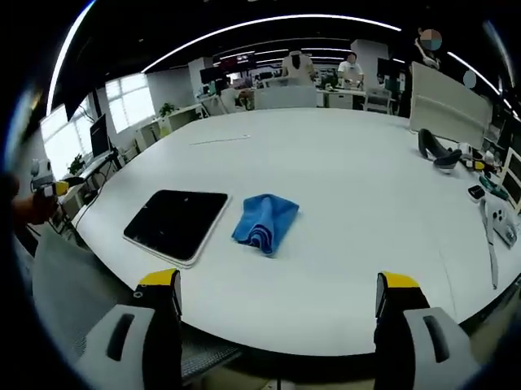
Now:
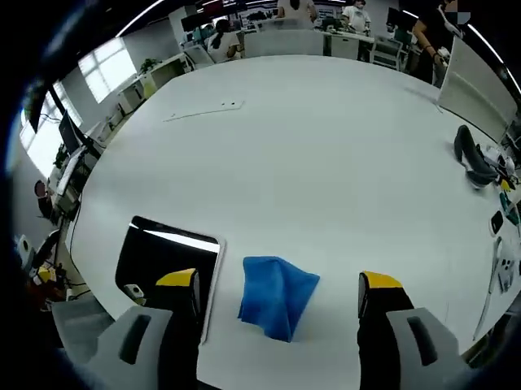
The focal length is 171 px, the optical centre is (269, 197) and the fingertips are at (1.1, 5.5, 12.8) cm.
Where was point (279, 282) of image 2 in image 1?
[269, 208]
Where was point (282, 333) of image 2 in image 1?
[267, 243]
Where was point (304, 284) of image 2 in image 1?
[288, 210]
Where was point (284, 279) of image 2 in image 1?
[272, 206]
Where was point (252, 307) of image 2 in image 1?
[245, 227]
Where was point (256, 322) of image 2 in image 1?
[247, 238]
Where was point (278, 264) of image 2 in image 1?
[269, 198]
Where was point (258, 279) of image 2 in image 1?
[253, 210]
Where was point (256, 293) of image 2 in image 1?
[249, 218]
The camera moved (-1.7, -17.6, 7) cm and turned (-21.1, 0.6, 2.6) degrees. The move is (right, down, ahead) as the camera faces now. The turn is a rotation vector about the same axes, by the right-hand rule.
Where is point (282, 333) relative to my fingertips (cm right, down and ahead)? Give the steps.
In image 1: (267, 243)
Lens distortion: too large to triangulate
Depth by eye ≈ 14.2 cm
Right of the camera ≈ 1.3 cm
Down from the camera ≈ 14.7 cm
From the fingertips = (right, down, depth) - fingertips = (1.3, 14.7, 14.2) - (1.1, 5.5, 12.8) = (0.2, 9.2, 1.4) cm
If I closed now, would that point be between the fingertips? no
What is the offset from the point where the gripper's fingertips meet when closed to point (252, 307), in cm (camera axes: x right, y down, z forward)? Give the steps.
In image 1: (245, 227)
Lens distortion: too large to triangulate
Depth by eye ≈ 17.0 cm
Right of the camera ≈ -2.0 cm
Down from the camera ≈ 12.9 cm
From the fingertips = (right, down, depth) - fingertips = (-2.0, 12.9, 17.0) - (1.1, 5.5, 12.8) = (-3.1, 7.4, 4.2) cm
If I closed now, would that point be between the fingertips? no
